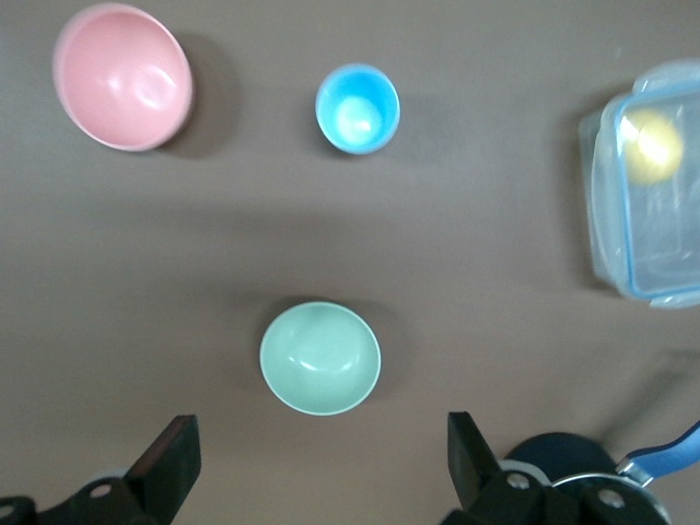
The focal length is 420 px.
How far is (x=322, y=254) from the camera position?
19.74 inches

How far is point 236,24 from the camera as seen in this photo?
1.495 feet

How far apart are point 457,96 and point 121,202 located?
0.405 metres

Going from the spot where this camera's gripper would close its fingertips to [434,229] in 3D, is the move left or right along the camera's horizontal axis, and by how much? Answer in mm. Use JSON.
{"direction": "right", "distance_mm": 106}

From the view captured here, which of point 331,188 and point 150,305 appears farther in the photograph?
point 150,305

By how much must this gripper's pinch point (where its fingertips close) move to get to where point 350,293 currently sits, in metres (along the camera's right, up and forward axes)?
(0.008, 0.024, 0.346)

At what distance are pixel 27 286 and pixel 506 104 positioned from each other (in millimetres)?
611

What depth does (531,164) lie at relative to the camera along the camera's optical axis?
47.2cm

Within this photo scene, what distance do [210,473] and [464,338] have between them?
0.381 meters

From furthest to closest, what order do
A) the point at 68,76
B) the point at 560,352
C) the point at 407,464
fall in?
the point at 407,464, the point at 560,352, the point at 68,76

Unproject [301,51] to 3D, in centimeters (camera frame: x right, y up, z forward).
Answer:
(-5.6, 23.1, 45.9)

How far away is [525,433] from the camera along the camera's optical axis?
0.536 meters

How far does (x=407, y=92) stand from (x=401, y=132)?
0.142 ft

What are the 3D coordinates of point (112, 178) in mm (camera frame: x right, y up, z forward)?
(-282, 100, 493)

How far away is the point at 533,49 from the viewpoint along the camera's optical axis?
0.449 metres

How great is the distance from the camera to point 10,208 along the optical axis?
1.656 ft

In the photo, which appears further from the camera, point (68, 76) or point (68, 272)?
point (68, 272)

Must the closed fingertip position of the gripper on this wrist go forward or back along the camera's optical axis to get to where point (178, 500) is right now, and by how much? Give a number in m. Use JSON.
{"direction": "back", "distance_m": 0.032}

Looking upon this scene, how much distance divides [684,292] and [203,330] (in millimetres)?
535

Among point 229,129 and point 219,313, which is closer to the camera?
point 229,129

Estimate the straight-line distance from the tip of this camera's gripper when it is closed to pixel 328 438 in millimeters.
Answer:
419

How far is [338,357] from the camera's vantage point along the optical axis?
1.706 ft

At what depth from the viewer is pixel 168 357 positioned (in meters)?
0.534

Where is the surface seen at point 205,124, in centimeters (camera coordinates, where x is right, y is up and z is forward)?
(-16.7, 15.9, 47.7)

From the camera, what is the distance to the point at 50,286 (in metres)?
0.521

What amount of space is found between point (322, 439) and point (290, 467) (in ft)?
0.199

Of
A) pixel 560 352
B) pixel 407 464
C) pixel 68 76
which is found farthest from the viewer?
pixel 407 464
